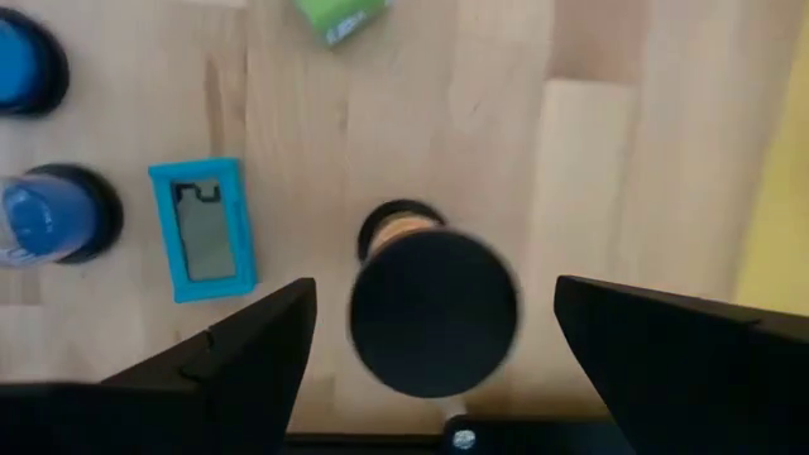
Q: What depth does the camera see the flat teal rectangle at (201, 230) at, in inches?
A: 7.1
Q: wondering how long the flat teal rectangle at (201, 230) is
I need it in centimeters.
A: 6.1
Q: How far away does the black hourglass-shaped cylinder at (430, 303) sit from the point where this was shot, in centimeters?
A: 9.9
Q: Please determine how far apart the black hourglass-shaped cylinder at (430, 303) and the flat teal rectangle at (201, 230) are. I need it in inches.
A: 5.0
